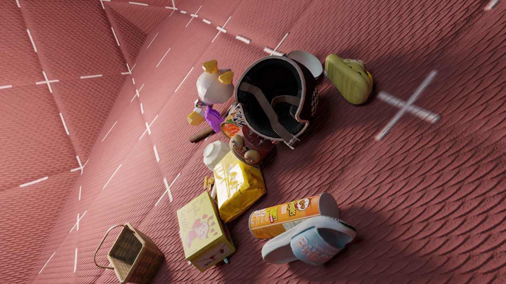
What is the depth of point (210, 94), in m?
1.333
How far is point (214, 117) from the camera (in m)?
1.296
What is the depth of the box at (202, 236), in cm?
105.8
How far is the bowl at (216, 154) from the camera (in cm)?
129.4
